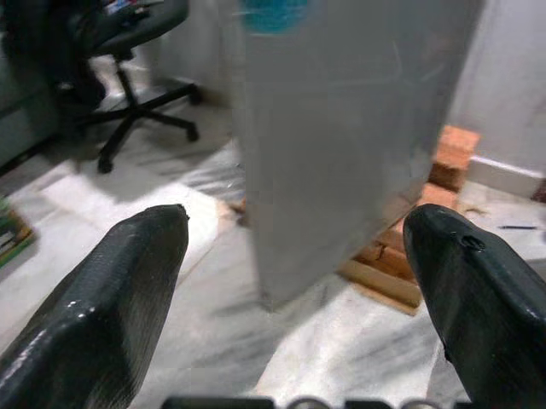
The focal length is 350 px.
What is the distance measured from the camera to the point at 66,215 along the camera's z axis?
1.141m

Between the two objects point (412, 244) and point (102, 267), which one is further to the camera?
point (412, 244)

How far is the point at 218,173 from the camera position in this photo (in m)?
1.232

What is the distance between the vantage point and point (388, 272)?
2.768 ft

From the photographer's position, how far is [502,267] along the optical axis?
0.065m

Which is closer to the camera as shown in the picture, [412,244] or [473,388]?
[473,388]

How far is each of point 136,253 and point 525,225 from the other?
1.170 meters

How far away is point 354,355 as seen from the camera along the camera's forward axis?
766 millimetres

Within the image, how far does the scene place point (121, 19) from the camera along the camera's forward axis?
1.009 metres

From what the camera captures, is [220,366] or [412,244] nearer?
[412,244]

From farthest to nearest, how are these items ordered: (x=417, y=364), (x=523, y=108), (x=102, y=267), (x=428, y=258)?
(x=523, y=108), (x=417, y=364), (x=428, y=258), (x=102, y=267)

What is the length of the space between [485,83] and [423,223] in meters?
1.067

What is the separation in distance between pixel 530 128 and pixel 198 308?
1.027 m

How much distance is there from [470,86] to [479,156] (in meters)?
0.232

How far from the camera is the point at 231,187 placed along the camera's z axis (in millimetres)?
1176

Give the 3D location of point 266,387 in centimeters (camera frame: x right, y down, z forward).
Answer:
(-1.8, 39.4, 73.8)

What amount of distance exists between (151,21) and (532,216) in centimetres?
130.2

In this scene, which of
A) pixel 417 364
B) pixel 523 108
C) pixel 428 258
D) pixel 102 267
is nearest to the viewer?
pixel 102 267

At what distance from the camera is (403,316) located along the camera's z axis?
0.821 m

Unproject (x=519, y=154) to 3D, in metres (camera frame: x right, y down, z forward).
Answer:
(0.721, -0.149, 1.005)

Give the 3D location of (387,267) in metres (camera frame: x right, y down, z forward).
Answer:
(0.276, 0.153, 0.841)

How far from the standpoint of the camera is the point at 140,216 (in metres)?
0.083

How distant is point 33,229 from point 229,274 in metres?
0.687
